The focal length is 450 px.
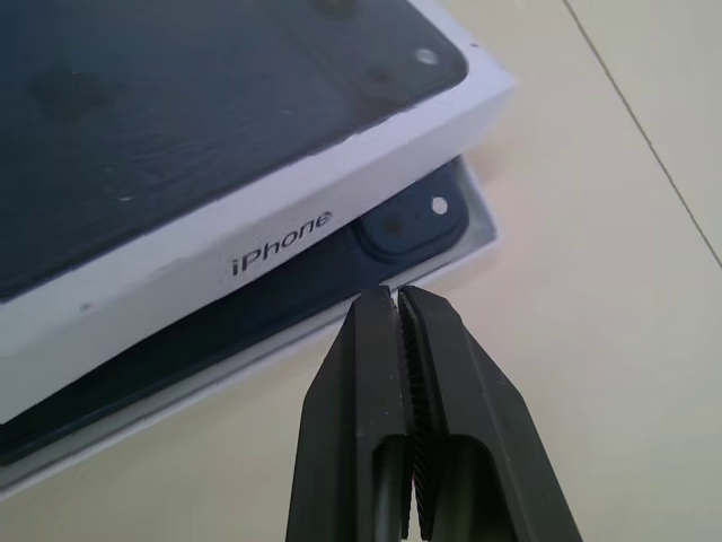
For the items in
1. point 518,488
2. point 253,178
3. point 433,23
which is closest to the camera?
point 518,488

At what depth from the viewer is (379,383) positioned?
0.213 ft

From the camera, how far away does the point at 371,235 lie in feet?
0.492

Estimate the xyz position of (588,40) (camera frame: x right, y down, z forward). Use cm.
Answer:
(12.2, -12.1, 23.0)

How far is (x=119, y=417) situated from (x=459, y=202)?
0.435 ft

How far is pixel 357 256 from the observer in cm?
15.3

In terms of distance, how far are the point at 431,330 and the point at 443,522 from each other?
29mm

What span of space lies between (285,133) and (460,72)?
6.1 cm

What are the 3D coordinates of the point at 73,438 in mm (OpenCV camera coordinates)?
(-78, 47, 122)

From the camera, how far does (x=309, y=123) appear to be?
4.40 inches

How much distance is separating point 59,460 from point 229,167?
9.4cm

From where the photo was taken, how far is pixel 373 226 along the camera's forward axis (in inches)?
5.91

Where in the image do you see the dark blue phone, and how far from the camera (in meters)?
(394, 233), 0.154 meters

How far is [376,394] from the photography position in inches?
2.49

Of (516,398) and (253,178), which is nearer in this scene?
(516,398)

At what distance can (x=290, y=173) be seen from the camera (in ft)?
0.341

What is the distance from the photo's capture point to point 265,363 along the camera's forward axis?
142 millimetres

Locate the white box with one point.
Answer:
[480,213]

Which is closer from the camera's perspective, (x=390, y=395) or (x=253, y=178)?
(x=390, y=395)
